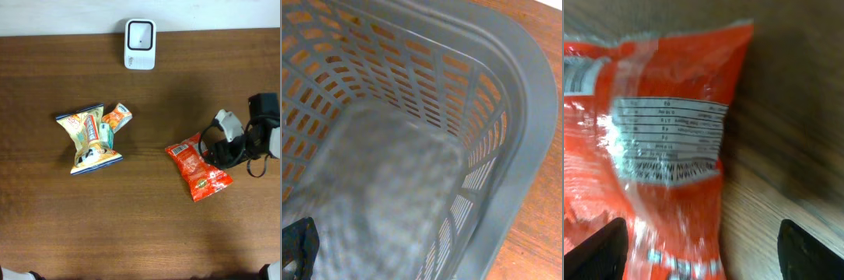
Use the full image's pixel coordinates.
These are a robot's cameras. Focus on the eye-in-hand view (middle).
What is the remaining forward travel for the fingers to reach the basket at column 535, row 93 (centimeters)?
7.2 cm more.
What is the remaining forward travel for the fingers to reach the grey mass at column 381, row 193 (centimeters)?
24.4 cm more.
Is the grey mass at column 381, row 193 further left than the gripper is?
yes
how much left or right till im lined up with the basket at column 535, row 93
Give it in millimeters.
54 mm right, approximately.
